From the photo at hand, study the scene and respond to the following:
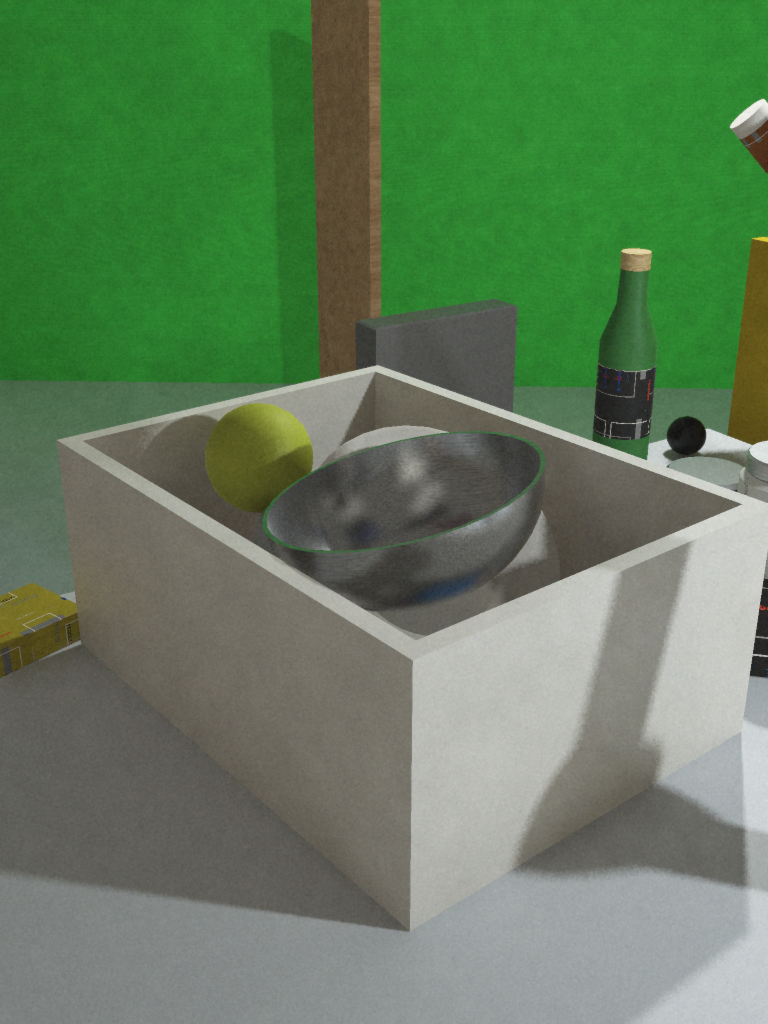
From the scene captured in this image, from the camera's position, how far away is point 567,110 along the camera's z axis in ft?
12.552

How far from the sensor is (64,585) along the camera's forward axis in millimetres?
2783

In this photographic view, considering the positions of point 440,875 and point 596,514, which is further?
point 596,514

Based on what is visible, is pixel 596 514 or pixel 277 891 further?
pixel 596 514

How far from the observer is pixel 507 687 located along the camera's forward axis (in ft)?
2.043

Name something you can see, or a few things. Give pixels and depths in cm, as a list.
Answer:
- ball [686, 435]: 127.4 cm
- bottle [627, 363]: 119.6 cm

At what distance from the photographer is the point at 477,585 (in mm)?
683

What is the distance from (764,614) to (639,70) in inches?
130.77

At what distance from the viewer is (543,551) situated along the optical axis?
2.733 feet

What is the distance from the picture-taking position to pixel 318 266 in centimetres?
352.1

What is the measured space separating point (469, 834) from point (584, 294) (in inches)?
141.98

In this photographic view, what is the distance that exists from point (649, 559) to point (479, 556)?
99mm

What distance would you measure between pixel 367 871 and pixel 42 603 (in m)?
0.399

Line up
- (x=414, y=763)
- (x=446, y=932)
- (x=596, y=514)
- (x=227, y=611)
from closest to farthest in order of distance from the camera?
(x=414, y=763) < (x=446, y=932) < (x=227, y=611) < (x=596, y=514)

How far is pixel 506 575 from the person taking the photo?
827 millimetres

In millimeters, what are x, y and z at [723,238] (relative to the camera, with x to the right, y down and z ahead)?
(1151, -927, 3969)

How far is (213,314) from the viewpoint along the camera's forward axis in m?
4.150

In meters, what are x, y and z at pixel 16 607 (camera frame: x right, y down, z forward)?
(-0.289, 0.075, 0.922)
